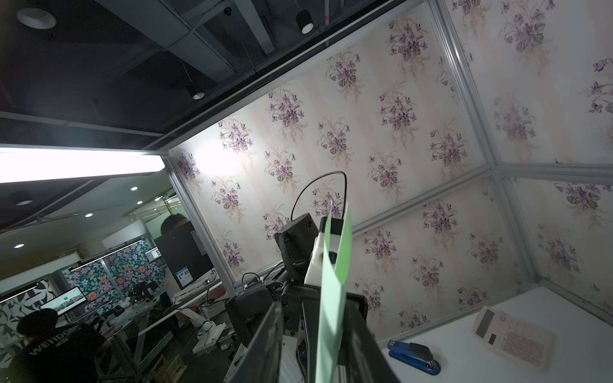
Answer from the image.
Q1. how do i move the hand so it points straight at the paper at (324, 369), left/right and up/down
Report lengths in inches.
A1. 0.2 inches right, then 0.3 inches down

